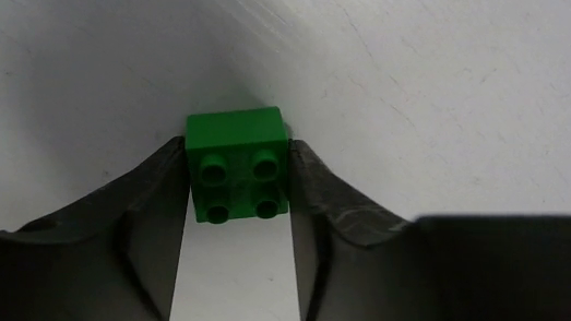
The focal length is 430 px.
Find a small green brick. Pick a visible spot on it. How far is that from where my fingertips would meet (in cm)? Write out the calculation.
Where the fingertips would meet: pixel (238, 148), depth ~ 14.9 cm
Small green brick: pixel (236, 150), depth ~ 13.1 cm
Forward = object depth - fingertip depth = 13.1 - 14.9 = -1.8 cm
Right of the fingertips ~ 0.0 cm
Down from the fingertips ~ -0.2 cm
Distance = sqrt(forward**2 + right**2 + down**2) = sqrt((-1.8)**2 + 0.0**2 + (-0.2)**2) = 1.8 cm
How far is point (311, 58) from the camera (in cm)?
14.0
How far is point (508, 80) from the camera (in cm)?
15.4
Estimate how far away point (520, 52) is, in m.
0.15
